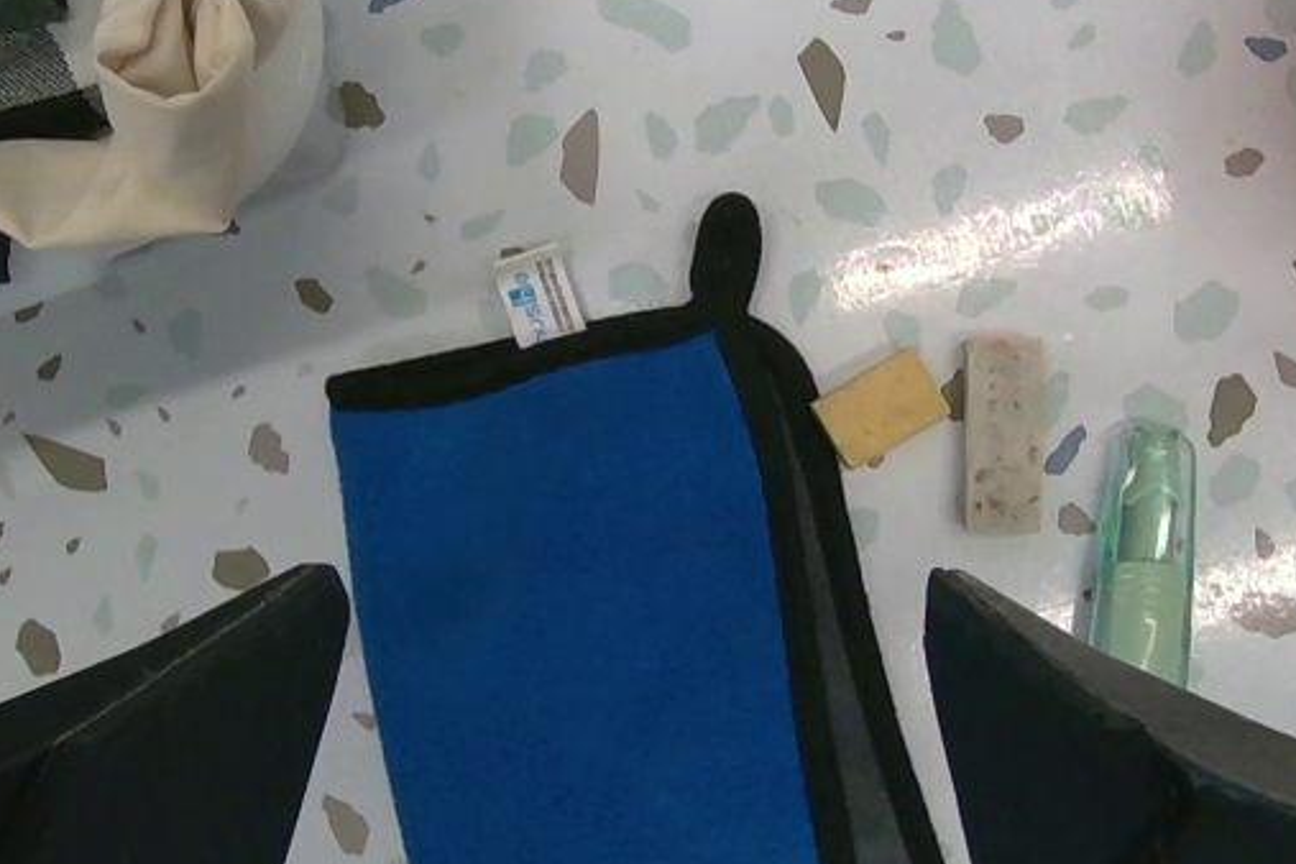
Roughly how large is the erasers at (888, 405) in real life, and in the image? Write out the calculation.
Actual size ≈ 3.3 cm
Endpoints: (832, 439), (933, 380)
Size in the image = √((933 - 832)² + (439 - 380)²) = 117 px
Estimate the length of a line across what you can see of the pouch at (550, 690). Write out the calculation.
Actual size ≈ 14.6 cm
Endpoints: (382, 735), (864, 608)
Size in the image = √((864 - 382)² + (735 - 608)²) = 498 px
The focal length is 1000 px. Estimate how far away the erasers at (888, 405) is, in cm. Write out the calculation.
Distance = focal length · actual size / size in the image = 1000 · 3.3 / 117 = 28.2 cm
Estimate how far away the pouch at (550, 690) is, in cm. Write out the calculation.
Distance = focal length · actual size / size in the image = 1000 · 14.6 / 498 = 29.3 cm
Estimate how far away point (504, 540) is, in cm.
28.6
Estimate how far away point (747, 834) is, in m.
0.288
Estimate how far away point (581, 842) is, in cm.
29.3
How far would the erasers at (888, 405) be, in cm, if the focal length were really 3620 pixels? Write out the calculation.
Distance = focal length · actual size / size in the image = 3620 · 3.3 / 117 = 102.1 cm
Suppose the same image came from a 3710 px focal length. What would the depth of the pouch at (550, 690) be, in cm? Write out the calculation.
Distance = focal length · actual size / size in the image = 3710 · 14.6 / 498 = 108.8 cm
